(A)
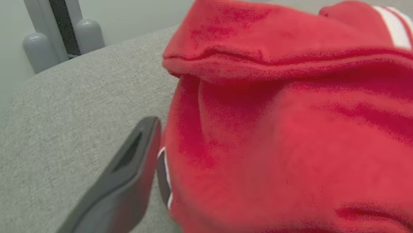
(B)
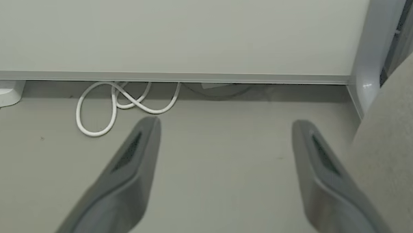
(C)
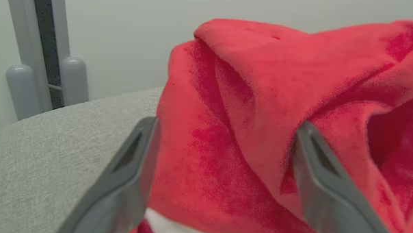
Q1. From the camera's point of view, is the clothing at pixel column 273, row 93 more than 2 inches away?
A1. yes

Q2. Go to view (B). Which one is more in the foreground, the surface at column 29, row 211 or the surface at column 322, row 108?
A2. surface at column 29, row 211

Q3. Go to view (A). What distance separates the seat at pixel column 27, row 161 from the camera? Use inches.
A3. 8.2

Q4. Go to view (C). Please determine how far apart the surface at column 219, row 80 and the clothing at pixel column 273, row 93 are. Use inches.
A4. 1.7

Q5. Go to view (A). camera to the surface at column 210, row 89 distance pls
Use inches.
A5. 4.0

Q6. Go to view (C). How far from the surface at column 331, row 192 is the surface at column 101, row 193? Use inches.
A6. 2.1

